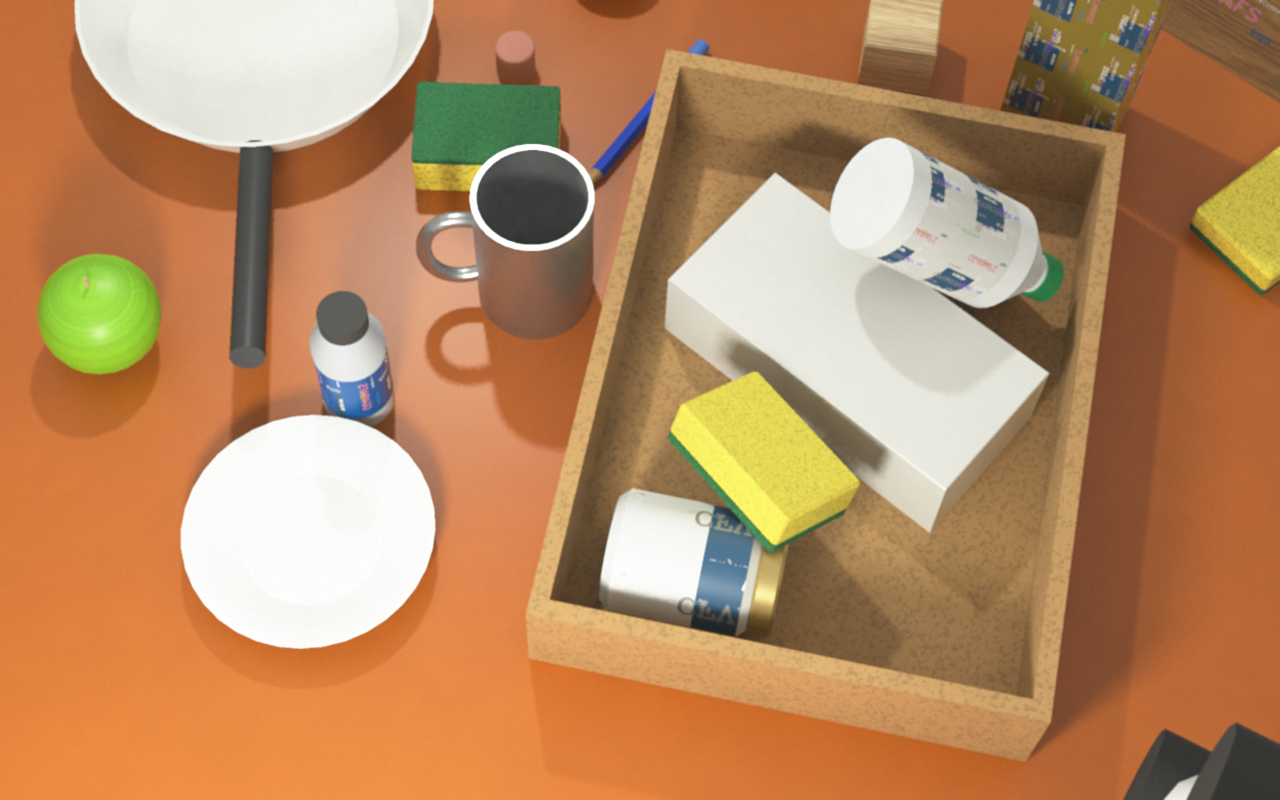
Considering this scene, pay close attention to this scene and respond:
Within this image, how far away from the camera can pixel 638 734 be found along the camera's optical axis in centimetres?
125.2

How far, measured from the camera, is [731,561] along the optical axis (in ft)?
4.006

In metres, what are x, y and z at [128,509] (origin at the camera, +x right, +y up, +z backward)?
(-0.315, -0.067, -1.308)

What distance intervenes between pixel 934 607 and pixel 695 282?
24.7cm

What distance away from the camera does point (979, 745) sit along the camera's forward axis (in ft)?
4.076

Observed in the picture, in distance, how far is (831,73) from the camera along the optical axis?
1467 millimetres

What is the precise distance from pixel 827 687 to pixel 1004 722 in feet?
0.332

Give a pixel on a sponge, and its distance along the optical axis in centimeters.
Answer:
(763,460), 122.7 centimeters

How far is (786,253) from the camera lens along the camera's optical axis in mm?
1323

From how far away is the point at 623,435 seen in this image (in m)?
1.336

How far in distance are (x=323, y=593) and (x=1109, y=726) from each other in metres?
0.477

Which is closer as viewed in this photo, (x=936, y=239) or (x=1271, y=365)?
(x=936, y=239)

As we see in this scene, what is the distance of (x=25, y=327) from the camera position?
4.472 feet

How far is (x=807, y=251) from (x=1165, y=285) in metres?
0.253

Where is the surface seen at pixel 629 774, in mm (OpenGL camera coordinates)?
(-6, -219, -1242)

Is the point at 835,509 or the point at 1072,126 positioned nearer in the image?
the point at 835,509

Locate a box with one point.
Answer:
(854, 351)

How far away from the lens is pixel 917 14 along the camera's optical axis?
1.431m

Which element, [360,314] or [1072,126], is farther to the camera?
[1072,126]
